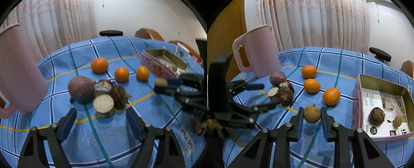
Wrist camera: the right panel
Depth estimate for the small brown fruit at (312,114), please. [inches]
4.1
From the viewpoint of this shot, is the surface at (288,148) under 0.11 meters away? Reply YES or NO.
YES
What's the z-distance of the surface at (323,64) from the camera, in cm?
26.4
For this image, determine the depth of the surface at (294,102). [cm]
18.2
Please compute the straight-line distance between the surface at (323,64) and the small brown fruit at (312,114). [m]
0.203
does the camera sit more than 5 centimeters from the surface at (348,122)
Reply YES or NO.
YES
